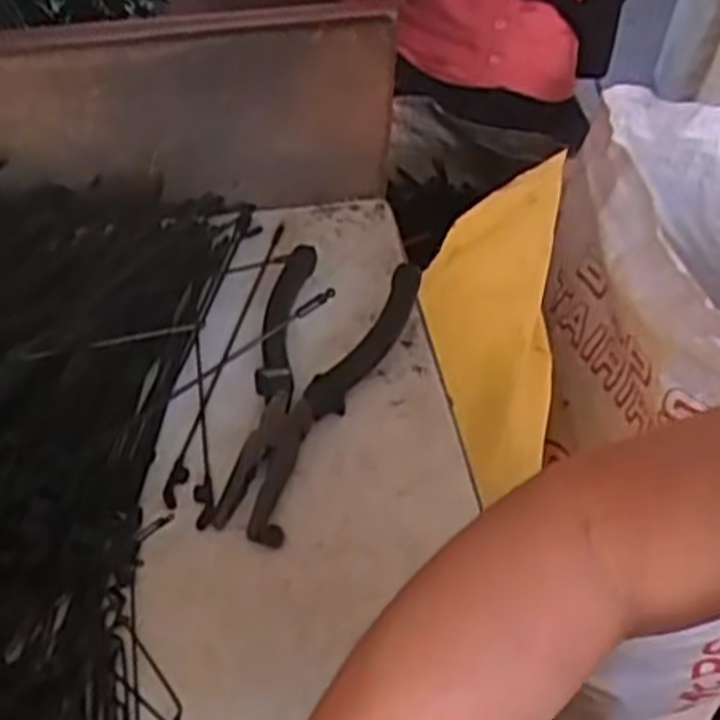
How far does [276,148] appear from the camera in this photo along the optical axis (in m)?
0.55

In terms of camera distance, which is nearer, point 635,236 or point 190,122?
point 190,122

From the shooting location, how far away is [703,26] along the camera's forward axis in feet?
5.93

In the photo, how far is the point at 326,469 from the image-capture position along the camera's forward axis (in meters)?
0.43

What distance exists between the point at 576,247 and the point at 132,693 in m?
0.64

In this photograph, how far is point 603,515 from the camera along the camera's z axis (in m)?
0.32

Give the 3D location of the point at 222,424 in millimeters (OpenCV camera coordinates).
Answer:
(-68, 32, 452)

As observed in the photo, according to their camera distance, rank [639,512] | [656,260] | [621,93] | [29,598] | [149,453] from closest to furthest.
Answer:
[639,512], [29,598], [149,453], [656,260], [621,93]

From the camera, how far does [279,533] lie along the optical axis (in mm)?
405

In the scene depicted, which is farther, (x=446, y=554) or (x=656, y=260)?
(x=656, y=260)

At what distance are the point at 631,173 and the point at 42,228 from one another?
0.52 m

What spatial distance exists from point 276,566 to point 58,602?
0.303ft

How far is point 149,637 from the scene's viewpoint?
0.37m

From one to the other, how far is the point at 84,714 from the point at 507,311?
17.22 inches

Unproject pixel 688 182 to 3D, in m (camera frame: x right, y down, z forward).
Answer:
(0.322, -0.174, 0.945)

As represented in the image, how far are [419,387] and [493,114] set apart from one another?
1.928ft

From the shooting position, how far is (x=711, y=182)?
935mm

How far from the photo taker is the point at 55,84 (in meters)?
0.49

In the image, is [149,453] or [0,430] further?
[149,453]

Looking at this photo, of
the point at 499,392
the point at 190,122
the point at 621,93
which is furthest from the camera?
the point at 621,93

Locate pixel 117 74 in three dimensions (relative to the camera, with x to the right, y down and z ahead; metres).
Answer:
(-0.130, -0.153, 0.499)

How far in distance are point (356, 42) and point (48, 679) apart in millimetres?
357

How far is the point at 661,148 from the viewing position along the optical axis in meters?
0.93
